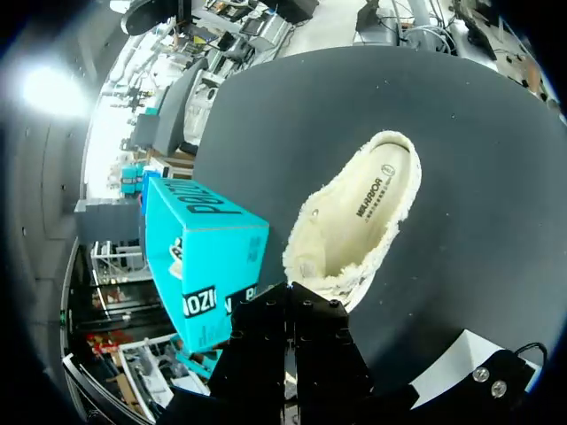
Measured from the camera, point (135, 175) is 1.278 meters away.
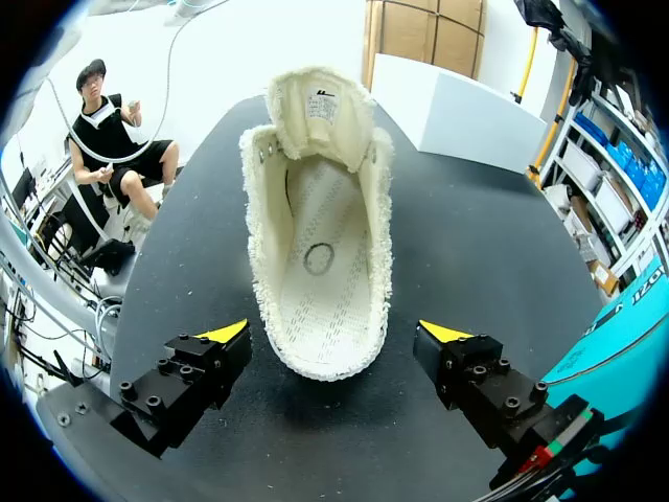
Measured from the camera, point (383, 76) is 0.418 meters away.
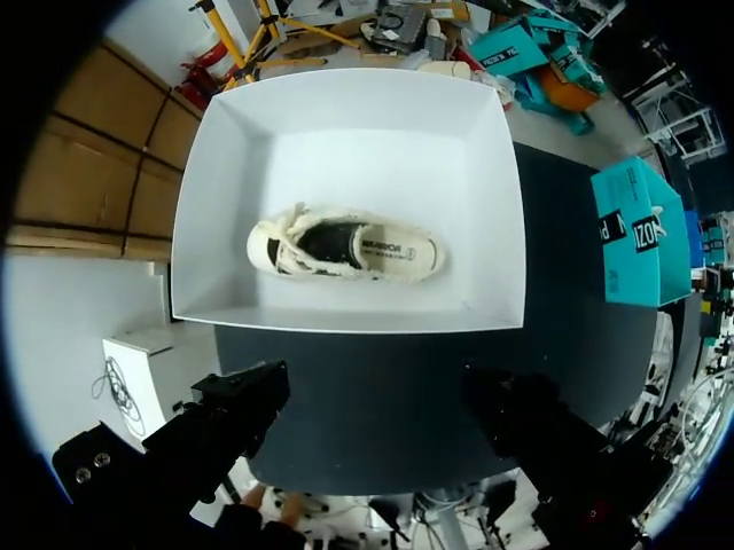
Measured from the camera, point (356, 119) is 0.310 meters away.
